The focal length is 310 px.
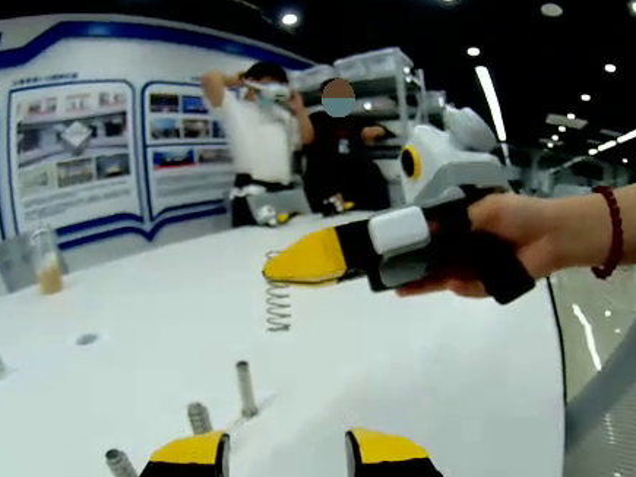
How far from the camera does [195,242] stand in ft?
3.66

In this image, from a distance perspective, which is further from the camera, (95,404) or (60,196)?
(60,196)

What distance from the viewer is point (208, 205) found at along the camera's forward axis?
8.301ft

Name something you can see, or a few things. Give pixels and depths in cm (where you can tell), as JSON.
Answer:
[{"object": "table", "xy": [230, 280], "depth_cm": 64.8}, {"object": "hanging spring", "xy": [278, 302]}, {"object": "bare pin", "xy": [247, 388], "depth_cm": 24.0}]

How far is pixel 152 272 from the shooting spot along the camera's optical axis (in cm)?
72.6

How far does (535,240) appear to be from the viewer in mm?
176

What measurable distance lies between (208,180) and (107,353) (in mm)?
2350

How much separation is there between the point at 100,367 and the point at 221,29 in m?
3.05

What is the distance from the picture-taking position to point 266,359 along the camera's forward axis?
0.34 m

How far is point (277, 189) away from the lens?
166.0 centimetres

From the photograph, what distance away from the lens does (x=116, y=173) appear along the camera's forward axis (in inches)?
71.90

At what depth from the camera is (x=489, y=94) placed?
4.17 metres

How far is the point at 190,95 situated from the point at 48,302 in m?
2.22

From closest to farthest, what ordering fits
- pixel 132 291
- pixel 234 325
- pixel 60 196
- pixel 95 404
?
pixel 95 404 → pixel 234 325 → pixel 132 291 → pixel 60 196

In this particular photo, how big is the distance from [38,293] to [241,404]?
77.5 centimetres

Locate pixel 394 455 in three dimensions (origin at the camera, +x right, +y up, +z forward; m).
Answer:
(0.025, -0.062, 0.073)

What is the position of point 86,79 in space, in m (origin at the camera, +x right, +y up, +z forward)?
(-1.525, 1.205, 1.512)

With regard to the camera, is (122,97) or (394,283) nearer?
(394,283)
